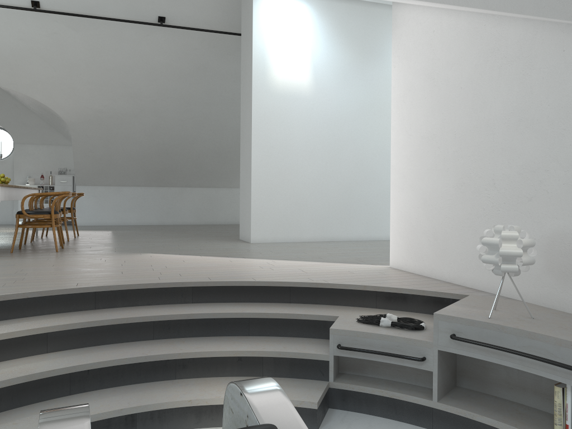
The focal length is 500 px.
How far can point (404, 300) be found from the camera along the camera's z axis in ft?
12.2

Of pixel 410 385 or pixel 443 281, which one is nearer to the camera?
pixel 410 385

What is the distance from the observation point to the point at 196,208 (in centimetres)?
1213

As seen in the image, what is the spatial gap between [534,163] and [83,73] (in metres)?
7.93

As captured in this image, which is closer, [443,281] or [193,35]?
[443,281]

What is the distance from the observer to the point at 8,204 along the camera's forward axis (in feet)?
37.9

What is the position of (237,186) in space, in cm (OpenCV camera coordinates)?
(-122, -33, 1240)

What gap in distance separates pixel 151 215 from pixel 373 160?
6.07 meters

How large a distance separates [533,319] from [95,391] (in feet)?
8.57

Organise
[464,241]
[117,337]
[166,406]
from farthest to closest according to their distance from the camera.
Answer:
[464,241]
[117,337]
[166,406]

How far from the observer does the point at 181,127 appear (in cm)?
1036

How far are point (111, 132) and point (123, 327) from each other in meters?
7.45

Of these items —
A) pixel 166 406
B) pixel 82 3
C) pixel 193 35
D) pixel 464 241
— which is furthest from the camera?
pixel 193 35

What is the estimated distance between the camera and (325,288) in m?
3.92

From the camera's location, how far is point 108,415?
274 cm

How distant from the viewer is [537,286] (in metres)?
3.17

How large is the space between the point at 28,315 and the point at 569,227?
357cm

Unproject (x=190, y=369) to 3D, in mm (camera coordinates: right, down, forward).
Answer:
(-625, 1114, 3248)

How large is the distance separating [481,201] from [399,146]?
1.24m

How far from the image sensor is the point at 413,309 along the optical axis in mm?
3689

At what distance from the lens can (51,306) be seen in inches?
139

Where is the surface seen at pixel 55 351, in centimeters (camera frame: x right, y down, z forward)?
(-150, 99, 322)

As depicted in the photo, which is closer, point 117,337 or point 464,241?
point 117,337
